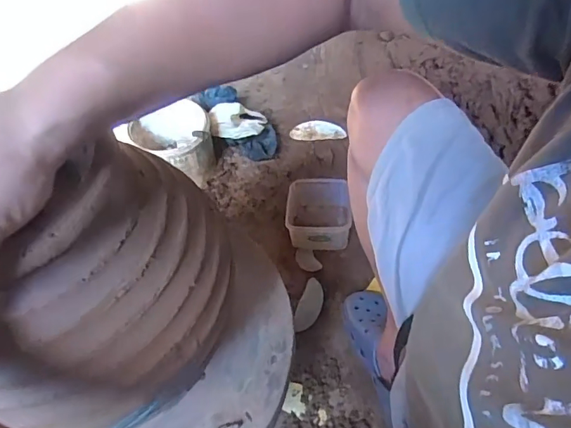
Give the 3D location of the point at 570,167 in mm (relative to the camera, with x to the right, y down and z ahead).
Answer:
(158, -26, 243)

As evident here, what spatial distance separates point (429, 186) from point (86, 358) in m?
0.398

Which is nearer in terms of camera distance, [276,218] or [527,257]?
[527,257]

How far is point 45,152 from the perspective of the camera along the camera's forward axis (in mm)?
268

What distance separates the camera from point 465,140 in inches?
21.66

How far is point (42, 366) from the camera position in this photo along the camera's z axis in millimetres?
336

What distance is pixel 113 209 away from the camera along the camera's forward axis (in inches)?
13.55

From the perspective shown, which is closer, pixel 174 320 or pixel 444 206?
pixel 174 320

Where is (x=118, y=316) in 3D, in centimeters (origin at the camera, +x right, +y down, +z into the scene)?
(-12.3, 7.6, 34.9)

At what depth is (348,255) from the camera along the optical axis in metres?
0.927

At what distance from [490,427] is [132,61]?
0.298 meters

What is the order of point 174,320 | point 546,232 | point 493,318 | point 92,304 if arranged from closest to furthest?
1. point 546,232
2. point 493,318
3. point 92,304
4. point 174,320

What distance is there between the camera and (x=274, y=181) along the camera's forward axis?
3.527 ft

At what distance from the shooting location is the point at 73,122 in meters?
0.273

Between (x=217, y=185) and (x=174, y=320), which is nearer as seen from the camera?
(x=174, y=320)

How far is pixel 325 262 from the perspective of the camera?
926 mm

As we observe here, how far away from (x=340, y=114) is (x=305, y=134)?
128 millimetres

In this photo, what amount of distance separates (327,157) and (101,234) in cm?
81.4

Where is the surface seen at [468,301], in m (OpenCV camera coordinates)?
(0.129, 0.061, 0.315)

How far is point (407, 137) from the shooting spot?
1.774ft

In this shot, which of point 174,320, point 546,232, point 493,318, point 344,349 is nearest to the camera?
point 546,232

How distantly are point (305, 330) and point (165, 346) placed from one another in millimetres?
499

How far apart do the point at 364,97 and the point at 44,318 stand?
437mm
